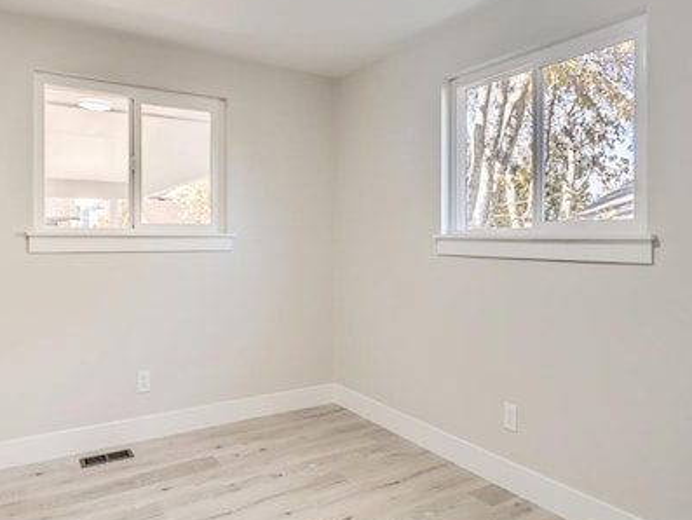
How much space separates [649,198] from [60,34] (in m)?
3.15

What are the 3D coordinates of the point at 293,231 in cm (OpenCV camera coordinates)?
(-39, -22, 385)

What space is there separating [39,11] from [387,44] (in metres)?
2.01

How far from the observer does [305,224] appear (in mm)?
3911

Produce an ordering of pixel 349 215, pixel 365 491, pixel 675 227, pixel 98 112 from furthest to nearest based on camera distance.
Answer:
1. pixel 349 215
2. pixel 98 112
3. pixel 365 491
4. pixel 675 227

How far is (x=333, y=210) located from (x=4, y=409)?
248cm

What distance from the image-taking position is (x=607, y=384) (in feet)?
7.40

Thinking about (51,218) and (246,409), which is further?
(246,409)

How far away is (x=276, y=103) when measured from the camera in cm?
373

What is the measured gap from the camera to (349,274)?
3.89m

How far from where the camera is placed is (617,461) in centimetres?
222

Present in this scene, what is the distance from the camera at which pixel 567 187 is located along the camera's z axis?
245 centimetres

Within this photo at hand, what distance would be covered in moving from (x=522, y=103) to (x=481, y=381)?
1.48m

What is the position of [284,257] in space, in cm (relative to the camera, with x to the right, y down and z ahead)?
(-45, -2, 382)

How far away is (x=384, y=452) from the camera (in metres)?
3.12

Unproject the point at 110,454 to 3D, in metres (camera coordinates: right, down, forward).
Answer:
(-1.38, 1.14, 3.01)

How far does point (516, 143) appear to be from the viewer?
8.94 feet

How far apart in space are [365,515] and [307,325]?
1730mm

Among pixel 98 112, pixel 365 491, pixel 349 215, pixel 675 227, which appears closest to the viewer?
pixel 675 227

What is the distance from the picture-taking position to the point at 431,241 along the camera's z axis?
314 cm

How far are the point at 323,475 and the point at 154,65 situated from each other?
266cm

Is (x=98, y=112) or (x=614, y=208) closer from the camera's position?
(x=614, y=208)
